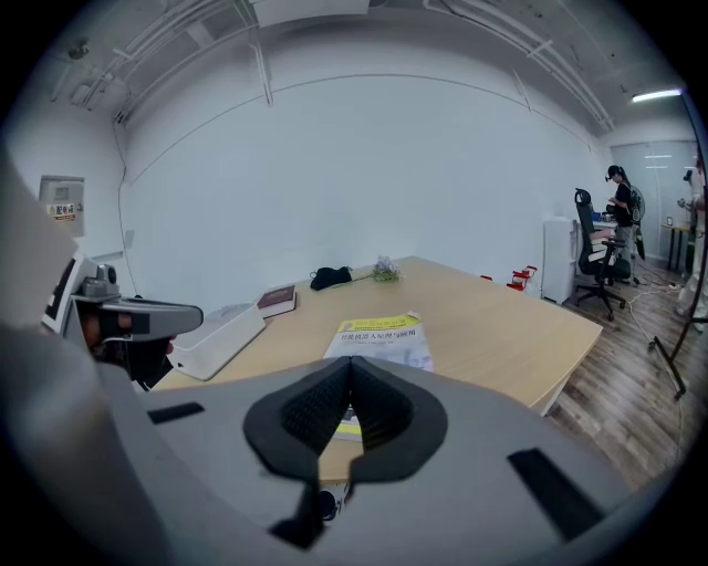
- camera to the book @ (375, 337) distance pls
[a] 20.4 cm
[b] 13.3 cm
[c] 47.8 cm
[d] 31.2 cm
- d
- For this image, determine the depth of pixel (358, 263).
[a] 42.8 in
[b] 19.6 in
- a
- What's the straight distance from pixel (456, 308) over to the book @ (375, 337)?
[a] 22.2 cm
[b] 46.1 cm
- a
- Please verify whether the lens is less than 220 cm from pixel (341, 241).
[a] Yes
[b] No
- a
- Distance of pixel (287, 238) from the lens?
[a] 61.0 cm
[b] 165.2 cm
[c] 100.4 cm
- c
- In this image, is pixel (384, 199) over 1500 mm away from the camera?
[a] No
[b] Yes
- a
